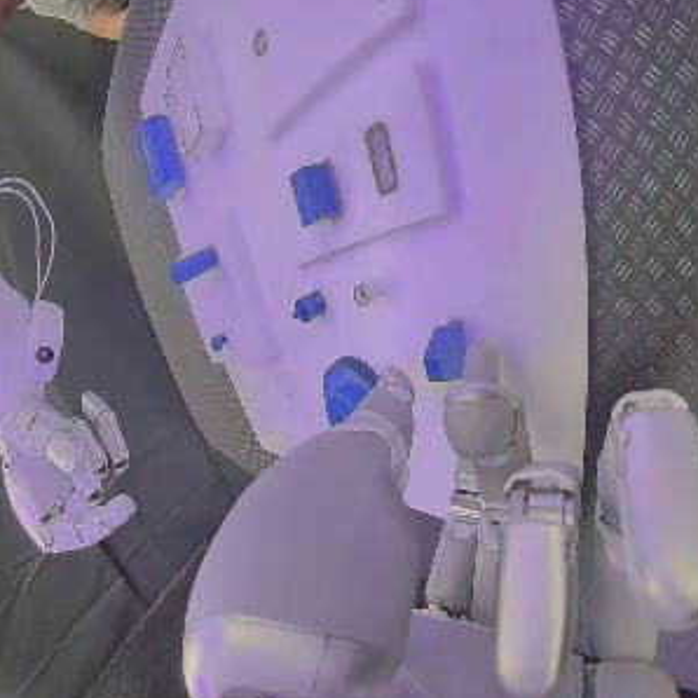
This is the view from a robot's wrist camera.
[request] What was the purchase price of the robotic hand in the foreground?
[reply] The photo does not show what the robotic hand cost.
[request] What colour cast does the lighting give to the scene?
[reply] A purple tint
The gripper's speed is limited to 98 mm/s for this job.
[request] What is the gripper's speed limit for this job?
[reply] 98 mm/s
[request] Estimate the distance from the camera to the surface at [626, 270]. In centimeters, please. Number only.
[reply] 8.7
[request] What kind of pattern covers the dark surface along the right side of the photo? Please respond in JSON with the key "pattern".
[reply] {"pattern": "raised diamond-plate tread"}
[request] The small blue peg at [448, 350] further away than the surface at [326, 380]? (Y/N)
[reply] N.
